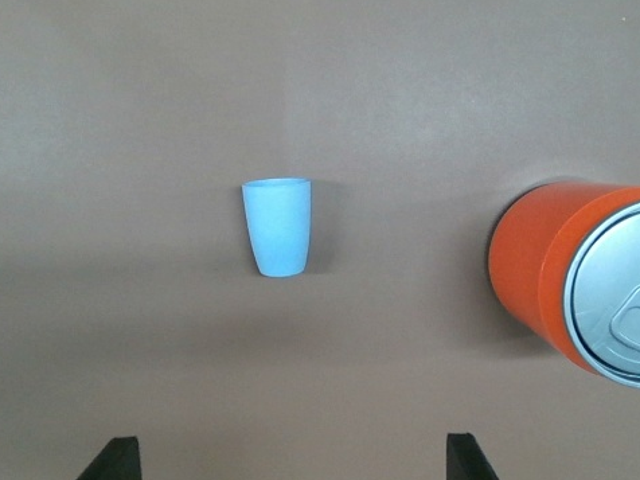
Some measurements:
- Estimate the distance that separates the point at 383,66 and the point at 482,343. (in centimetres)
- 35.6 cm
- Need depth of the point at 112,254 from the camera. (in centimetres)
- The camera is 65.1 cm from the point at 112,254.
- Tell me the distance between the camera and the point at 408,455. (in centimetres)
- The depth is 67.0 cm.
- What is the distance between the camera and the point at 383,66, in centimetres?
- Somewhere near 60.1 cm.
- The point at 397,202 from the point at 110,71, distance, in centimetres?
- Estimated: 37.1 cm.
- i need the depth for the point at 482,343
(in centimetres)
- It's 64.4 cm away.
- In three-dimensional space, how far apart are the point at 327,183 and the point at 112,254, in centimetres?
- ~28.2 cm
